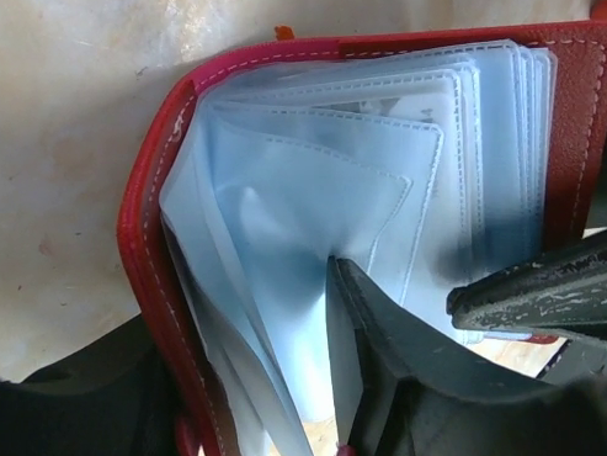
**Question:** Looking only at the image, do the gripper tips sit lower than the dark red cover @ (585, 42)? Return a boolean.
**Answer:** True

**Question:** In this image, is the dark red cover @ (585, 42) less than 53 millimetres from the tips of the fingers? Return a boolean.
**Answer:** False

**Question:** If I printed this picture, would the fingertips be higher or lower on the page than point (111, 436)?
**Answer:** Higher

